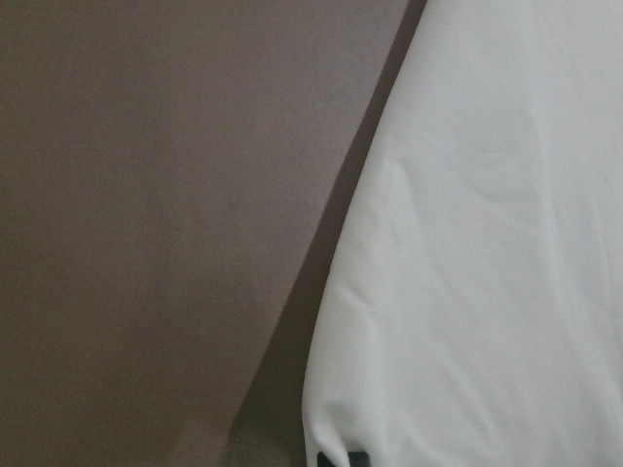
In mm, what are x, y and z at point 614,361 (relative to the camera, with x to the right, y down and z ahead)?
(183, 76, 272)

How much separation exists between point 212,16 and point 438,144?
107 millimetres

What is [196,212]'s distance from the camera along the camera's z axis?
0.150 m

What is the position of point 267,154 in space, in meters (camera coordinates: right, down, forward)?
(-0.016, -0.030, 0.165)

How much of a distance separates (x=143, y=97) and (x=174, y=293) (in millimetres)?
63

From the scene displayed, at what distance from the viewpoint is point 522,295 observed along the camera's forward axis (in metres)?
0.224

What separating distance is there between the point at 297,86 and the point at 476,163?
9.4 cm

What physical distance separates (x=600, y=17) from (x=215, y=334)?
32.7 centimetres

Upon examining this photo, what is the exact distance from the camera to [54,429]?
4.88 inches

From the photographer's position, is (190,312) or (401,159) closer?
(190,312)

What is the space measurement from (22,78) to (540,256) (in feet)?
0.762

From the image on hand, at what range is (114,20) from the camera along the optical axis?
14.2 centimetres

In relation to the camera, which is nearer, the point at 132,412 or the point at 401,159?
the point at 132,412

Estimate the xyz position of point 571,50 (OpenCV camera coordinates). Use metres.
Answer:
(0.158, -0.113, 0.274)

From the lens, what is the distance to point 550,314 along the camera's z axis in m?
0.236

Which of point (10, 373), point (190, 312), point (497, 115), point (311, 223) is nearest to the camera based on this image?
point (10, 373)

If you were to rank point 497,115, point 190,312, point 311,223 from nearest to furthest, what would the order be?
point 190,312 → point 311,223 → point 497,115

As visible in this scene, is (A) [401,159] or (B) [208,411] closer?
(B) [208,411]

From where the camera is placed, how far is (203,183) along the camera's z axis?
0.152 m

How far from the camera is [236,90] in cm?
16.1

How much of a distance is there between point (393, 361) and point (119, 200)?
0.377 ft

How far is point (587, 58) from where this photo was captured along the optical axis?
28.4 cm

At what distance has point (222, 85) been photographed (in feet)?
0.520
